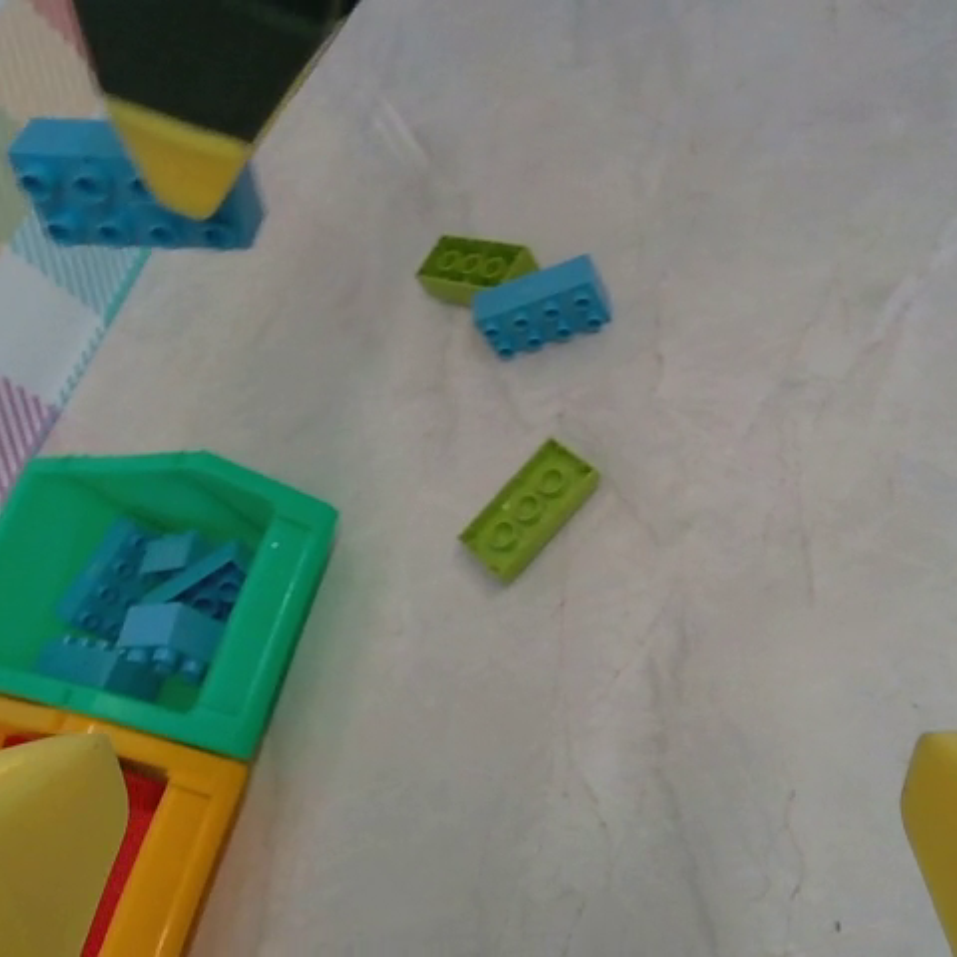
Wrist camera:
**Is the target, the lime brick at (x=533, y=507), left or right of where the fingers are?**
right

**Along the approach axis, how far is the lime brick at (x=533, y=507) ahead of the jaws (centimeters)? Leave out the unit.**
24.2

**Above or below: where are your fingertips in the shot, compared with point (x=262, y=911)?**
above

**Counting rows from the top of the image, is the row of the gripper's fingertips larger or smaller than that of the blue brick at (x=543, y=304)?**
larger

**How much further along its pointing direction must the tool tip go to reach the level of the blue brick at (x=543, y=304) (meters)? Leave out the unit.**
0.313

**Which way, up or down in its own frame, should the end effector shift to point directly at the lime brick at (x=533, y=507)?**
down

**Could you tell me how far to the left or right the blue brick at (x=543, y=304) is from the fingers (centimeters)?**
right 1.8

